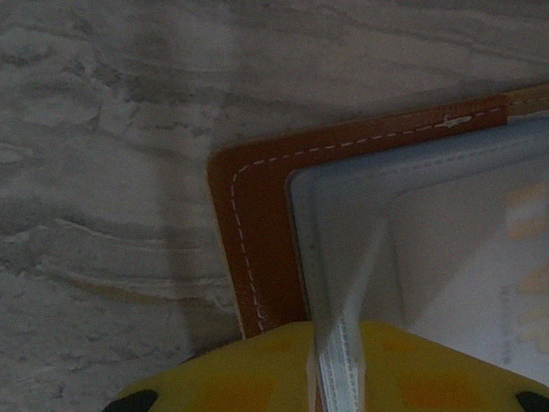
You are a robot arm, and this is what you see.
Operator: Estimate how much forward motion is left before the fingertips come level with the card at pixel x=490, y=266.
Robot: 0.6 centimetres
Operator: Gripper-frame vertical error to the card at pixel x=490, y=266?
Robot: up by 1.6 centimetres
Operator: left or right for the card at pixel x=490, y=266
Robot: right
